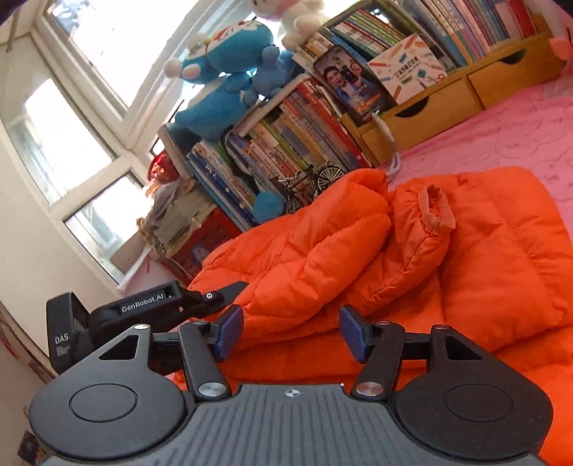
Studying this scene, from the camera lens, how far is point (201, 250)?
2.465 feet

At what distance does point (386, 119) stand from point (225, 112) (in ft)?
1.105

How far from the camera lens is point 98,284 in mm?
656

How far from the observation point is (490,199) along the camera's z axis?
0.146 metres

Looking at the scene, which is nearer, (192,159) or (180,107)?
(192,159)

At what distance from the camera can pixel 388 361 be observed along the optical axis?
2.68 inches

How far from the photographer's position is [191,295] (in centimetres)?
17.8

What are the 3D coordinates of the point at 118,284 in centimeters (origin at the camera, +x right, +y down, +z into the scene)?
(-56.2, 11.8, 72.6)

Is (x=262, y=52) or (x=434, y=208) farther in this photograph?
(x=262, y=52)

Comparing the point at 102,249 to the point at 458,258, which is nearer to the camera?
the point at 458,258

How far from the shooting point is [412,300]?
16.3 centimetres

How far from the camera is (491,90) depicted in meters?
0.301

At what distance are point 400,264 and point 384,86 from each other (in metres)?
0.400

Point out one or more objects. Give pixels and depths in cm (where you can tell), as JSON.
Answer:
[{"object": "jacket", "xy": [483, 251], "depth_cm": 13.1}, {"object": "sleeve cuff", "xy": [434, 212]}]

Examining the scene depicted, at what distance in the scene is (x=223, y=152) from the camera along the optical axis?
1.932ft

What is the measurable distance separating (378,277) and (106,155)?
3.664 feet

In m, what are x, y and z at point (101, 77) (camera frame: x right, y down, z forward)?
(-0.758, -0.674, 0.695)

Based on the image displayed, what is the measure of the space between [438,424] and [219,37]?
629 millimetres
